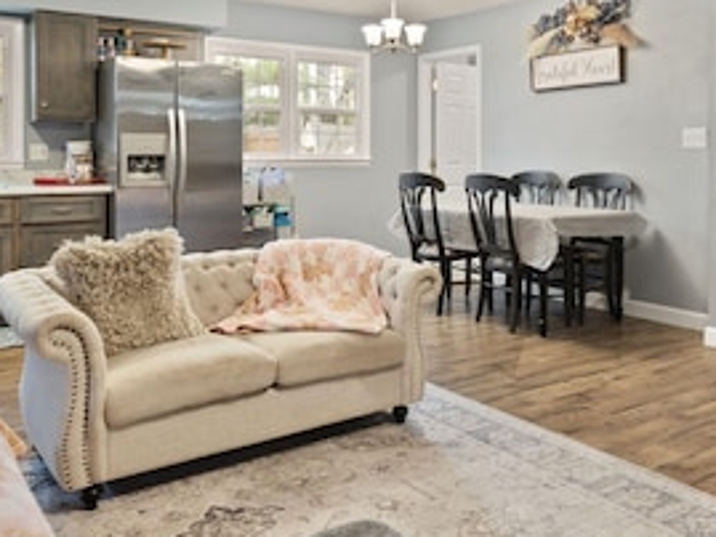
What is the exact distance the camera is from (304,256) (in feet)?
12.0

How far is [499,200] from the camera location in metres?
5.78

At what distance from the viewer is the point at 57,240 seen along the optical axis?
5580 mm

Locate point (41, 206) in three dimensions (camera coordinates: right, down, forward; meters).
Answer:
(-2.07, -0.45, 5.50)

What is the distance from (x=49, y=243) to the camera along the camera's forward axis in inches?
219

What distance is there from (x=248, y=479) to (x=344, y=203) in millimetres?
4604

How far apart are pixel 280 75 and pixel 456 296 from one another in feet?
8.31

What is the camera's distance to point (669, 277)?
16.8ft

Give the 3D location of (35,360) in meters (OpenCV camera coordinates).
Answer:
(-1.14, 0.31, 3.07)

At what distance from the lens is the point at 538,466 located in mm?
2927

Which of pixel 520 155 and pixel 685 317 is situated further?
pixel 520 155

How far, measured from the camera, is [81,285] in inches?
122

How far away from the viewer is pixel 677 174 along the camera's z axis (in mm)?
4997

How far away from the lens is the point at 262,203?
21.5 ft

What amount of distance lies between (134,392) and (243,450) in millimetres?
601

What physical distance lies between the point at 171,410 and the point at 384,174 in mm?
4880

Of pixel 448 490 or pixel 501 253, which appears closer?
pixel 448 490

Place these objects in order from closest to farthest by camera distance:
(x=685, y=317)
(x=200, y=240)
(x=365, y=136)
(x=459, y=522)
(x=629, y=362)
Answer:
(x=459, y=522)
(x=629, y=362)
(x=685, y=317)
(x=200, y=240)
(x=365, y=136)

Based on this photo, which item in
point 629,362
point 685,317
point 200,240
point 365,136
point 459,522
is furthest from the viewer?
point 365,136

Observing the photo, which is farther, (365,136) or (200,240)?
(365,136)

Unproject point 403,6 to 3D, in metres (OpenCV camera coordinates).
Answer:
(0.40, -2.30, 6.62)

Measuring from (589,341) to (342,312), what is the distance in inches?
76.9

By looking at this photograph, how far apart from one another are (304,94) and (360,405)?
4.37 m
